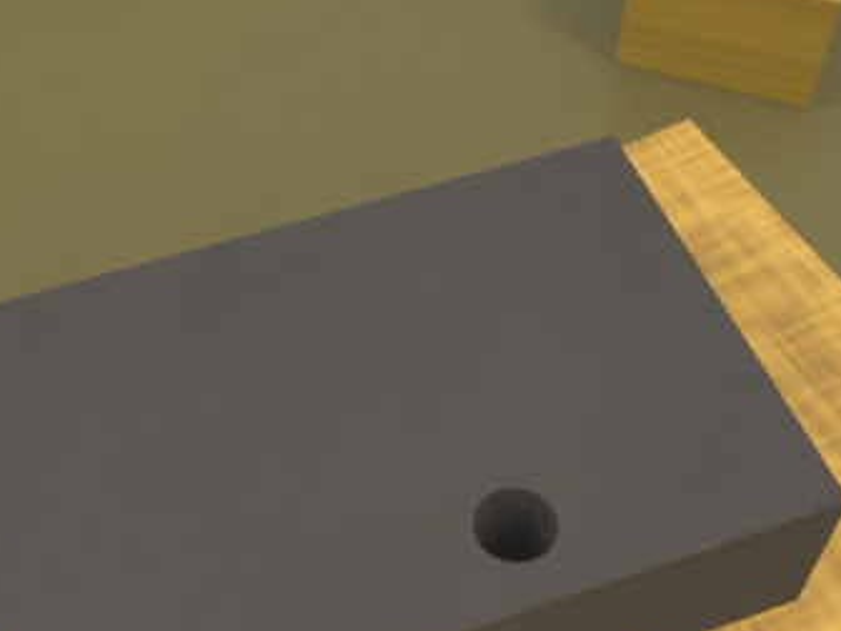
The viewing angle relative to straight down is 39 deg.
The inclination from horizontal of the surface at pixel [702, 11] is 90 deg.
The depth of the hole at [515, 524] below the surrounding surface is 0.9 in.
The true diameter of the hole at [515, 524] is 0.5 in.
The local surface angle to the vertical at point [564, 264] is 90 deg.
